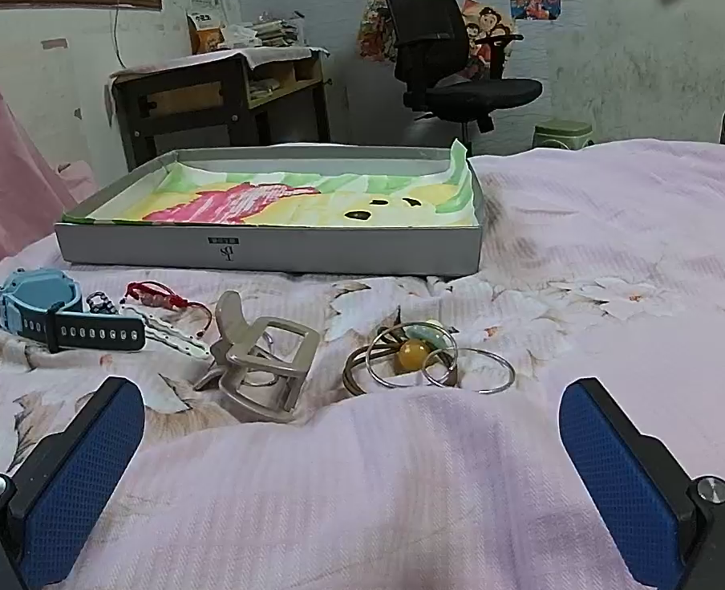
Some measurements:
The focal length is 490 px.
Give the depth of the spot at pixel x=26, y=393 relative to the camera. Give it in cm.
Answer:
19
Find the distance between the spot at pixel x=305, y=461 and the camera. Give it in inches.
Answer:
7
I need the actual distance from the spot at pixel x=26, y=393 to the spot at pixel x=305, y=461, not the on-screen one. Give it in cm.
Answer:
14
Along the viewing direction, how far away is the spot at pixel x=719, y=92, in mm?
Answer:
1906
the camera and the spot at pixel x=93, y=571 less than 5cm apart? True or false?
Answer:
false
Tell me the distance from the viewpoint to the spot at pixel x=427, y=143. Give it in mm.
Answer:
2255
